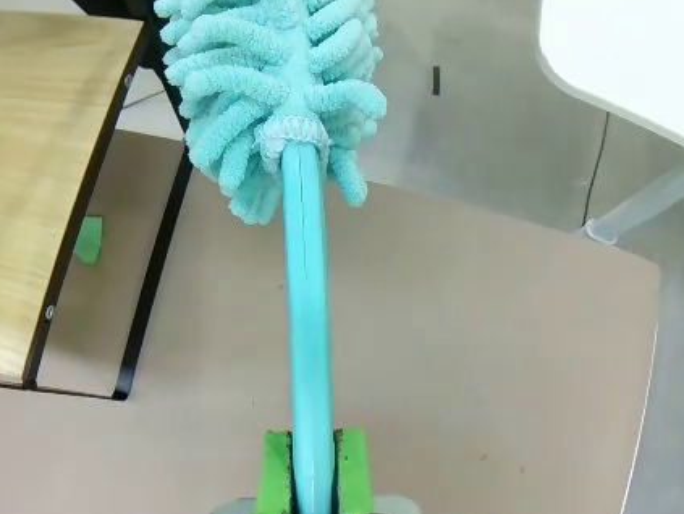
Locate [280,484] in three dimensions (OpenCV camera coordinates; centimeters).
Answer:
(-1.3, 4.9, 11.8)

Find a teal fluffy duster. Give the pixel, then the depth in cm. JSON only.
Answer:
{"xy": [270, 37], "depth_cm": 14.4}

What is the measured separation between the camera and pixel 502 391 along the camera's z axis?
0.416 metres

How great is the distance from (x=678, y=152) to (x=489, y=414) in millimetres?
1463

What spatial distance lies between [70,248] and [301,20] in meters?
0.178

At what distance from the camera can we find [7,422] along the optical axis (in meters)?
0.381

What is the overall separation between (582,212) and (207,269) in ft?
4.067

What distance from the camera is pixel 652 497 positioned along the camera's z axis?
1249 mm

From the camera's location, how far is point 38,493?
14.57 inches

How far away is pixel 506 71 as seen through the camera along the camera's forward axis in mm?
1501

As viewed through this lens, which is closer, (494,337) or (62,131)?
(62,131)

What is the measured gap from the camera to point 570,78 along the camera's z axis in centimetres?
49.7

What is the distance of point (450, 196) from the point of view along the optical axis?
1393 millimetres

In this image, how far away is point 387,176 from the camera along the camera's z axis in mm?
1395

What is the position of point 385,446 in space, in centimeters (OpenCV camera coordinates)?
(3.3, 13.4, 40.0)

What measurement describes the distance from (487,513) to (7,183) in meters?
0.383

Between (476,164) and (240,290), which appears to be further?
(476,164)
